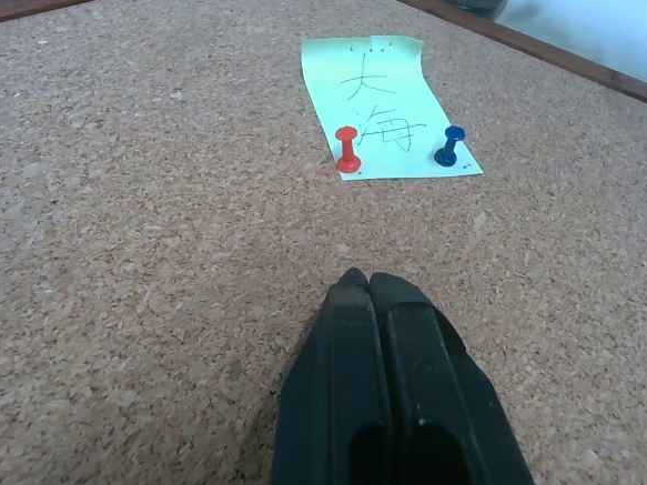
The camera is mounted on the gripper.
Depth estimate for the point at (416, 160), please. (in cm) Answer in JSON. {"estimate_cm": 14.7}
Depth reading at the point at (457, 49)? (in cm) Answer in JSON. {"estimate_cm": 21.6}
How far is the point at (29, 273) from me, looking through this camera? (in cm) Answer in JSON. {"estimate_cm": 9.9}
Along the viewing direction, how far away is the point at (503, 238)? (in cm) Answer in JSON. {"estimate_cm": 12.9}
